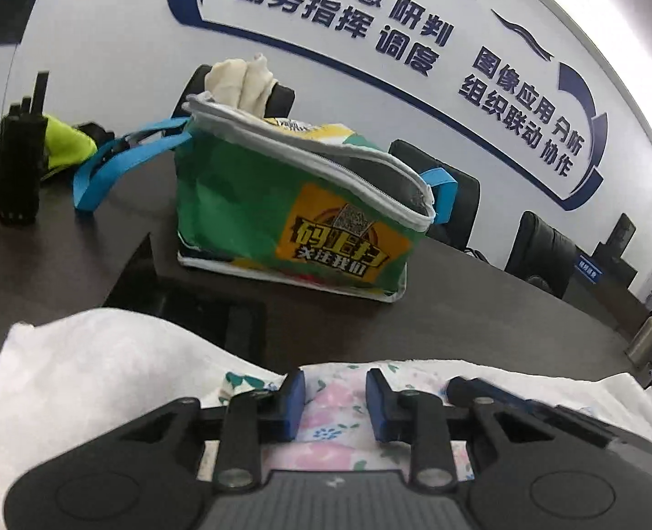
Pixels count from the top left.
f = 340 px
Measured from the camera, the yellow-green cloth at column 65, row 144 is 31.6cm away.
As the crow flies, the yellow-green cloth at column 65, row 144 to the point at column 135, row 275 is 26.5cm.
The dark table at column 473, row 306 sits 52.3cm from the camera.
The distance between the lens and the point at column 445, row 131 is 217.4cm.
